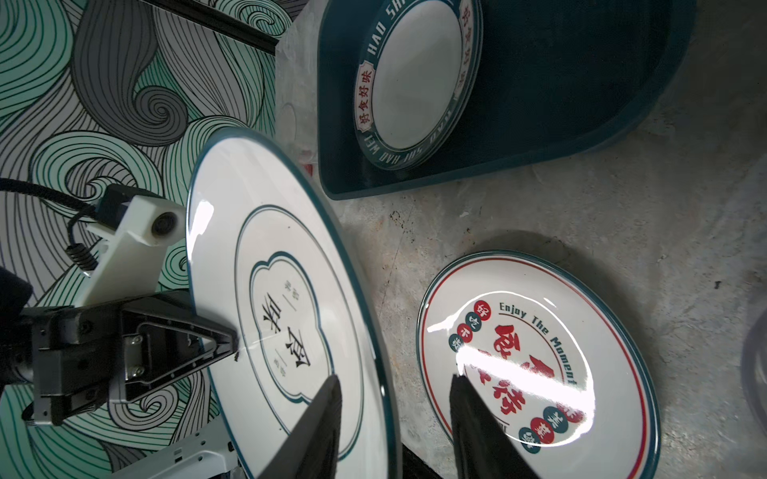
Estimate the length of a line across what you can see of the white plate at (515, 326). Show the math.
Real size: about 19.6 cm
Edge pixels: (419, 365), (644, 365)
Size in pixels = 644 - 419 = 225 px
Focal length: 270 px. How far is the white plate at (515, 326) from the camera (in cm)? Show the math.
Distance from the camera = focal length * real size / size in pixels = 270 * 19.6 / 225 = 23.5 cm
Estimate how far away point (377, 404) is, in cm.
9.4
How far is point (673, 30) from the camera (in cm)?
12.0
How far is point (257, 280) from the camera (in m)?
0.167
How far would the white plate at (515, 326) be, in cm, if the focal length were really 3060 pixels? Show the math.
Distance from the camera = focal length * real size / size in pixels = 3060 * 19.6 / 225 = 266.6 cm
